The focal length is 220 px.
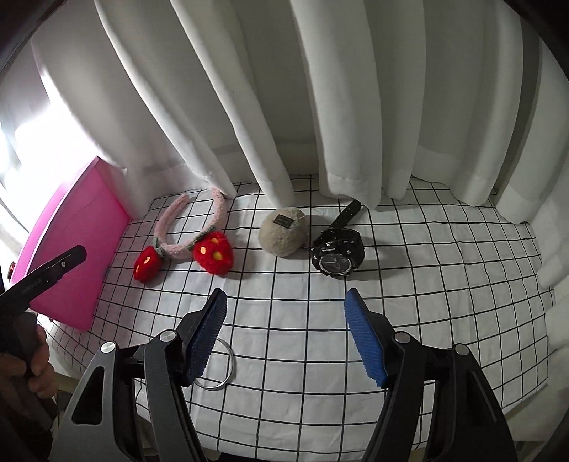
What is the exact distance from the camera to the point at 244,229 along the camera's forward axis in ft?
1.151

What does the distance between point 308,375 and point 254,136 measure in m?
0.291

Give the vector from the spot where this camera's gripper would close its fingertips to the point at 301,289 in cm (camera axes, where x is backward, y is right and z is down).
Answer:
(-14.9, 2.0, 2.5)

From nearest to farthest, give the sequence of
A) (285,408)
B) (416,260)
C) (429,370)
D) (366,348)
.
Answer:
(429,370), (366,348), (285,408), (416,260)

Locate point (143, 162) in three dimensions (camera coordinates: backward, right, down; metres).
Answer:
(-0.393, -0.318, -0.179)

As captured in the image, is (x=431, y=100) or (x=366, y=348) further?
(x=431, y=100)

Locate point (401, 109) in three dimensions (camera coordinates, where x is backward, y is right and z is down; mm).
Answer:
(-211, 148, -168)

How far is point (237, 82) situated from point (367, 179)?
0.670ft

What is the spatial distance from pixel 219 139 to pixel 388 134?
0.921 ft

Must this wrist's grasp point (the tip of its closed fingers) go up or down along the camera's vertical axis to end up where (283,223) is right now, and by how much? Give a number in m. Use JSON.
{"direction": "up", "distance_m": 0.062}

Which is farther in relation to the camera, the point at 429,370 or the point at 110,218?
the point at 110,218

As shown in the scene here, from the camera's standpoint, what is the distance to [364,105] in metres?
0.192

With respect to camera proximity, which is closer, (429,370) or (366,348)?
(429,370)

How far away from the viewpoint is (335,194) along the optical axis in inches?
12.82

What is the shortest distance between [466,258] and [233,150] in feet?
1.429

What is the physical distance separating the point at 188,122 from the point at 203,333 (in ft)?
0.996

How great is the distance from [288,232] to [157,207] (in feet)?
1.144

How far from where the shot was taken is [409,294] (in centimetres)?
24.3

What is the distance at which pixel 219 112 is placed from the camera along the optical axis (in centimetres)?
29.7

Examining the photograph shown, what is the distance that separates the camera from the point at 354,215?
0.326 m

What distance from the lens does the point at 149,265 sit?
0.309 m

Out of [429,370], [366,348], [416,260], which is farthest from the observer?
[416,260]

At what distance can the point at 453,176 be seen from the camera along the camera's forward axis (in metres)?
0.297

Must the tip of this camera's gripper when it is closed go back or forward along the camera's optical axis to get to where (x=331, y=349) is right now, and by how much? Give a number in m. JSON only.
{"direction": "forward", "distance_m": 0.098}

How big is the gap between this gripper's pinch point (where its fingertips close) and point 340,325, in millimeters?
145

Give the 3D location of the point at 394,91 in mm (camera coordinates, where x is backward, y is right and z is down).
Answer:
(-196, 135, -186)

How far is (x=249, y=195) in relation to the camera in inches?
15.52
